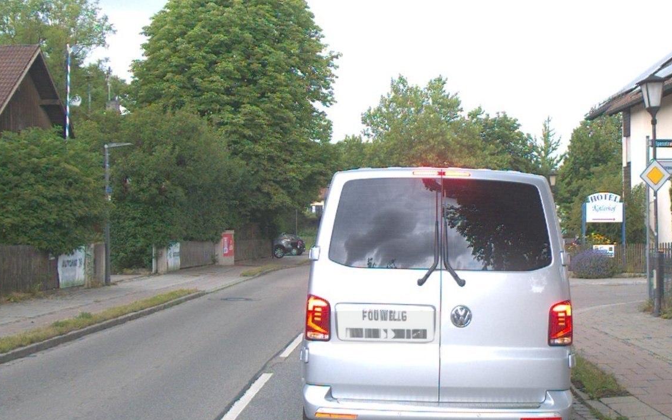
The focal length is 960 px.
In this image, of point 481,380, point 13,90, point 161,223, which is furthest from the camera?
point 13,90

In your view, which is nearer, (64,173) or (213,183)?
(64,173)

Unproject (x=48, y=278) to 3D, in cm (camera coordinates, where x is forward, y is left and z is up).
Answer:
(2238, 660, -150)

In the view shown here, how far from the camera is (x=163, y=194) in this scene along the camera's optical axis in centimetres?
3453

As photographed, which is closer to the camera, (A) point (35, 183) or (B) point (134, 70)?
(A) point (35, 183)

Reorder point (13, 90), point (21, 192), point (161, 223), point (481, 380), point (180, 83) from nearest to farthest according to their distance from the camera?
point (481, 380)
point (21, 192)
point (161, 223)
point (13, 90)
point (180, 83)

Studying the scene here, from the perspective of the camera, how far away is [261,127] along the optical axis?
46.3 meters

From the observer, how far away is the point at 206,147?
113 feet

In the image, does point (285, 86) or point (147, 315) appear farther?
point (285, 86)

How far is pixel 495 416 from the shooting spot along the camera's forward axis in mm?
5935

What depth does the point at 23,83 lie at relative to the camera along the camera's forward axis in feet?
139

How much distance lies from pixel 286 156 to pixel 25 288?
26.9m

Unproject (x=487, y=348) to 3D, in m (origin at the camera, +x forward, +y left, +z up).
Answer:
(5.99, -0.96, -0.83)

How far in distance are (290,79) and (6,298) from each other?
97.1 ft

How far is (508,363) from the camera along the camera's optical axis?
5971 millimetres

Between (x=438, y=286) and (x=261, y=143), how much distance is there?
40.4m

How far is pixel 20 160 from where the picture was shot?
22002mm

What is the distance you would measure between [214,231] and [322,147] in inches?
332

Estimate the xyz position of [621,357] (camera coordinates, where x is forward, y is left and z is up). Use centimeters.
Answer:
(1132, -344, -170)

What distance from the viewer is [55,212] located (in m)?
21.9

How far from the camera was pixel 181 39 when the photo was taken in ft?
157

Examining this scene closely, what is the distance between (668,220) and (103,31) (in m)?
27.0

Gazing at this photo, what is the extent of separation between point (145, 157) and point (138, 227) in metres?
2.34
